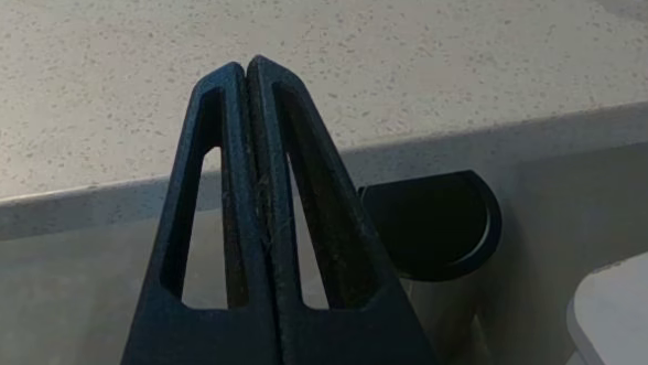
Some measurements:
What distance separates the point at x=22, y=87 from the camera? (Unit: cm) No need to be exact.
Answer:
About 40 cm
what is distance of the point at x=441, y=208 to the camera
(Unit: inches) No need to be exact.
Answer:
About 39 in
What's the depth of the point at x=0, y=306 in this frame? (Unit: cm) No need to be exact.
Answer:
About 117 cm
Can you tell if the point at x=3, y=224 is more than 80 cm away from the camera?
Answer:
No
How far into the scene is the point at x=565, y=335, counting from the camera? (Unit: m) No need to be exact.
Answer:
About 0.92 m
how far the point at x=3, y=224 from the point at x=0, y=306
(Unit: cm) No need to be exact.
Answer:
About 92 cm
